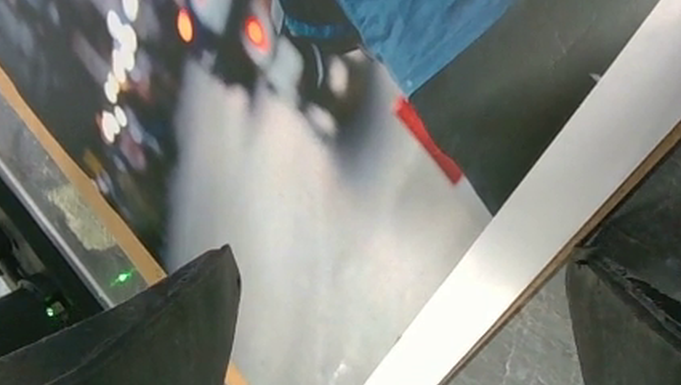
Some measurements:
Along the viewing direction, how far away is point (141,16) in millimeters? 232 millimeters
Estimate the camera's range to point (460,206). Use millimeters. 164 millimeters
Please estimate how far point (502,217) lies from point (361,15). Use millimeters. 58 millimeters
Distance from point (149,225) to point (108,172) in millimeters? 30 millimeters
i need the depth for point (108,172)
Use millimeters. 291 millimeters
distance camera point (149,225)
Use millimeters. 283 millimeters
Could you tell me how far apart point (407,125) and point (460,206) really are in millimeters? 23 millimeters
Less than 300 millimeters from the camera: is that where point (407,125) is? Yep
